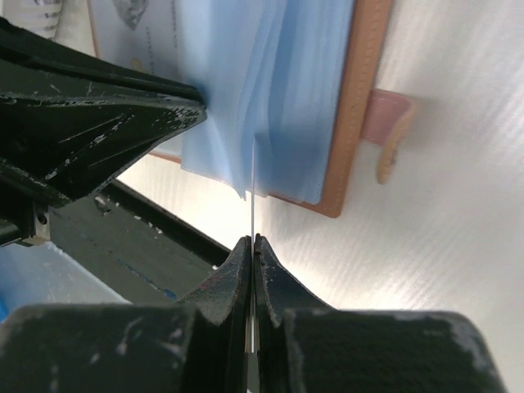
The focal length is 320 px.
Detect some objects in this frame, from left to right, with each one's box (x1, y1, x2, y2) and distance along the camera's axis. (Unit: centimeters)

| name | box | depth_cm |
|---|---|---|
| blue cloth | [178, 0, 354, 204] | 13.8 |
| brown wooden board | [269, 0, 392, 218] | 11.4 |

